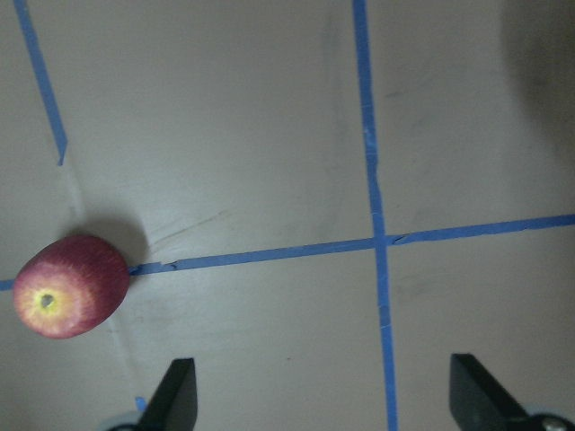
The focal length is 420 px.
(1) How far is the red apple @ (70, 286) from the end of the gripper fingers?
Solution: 222 mm
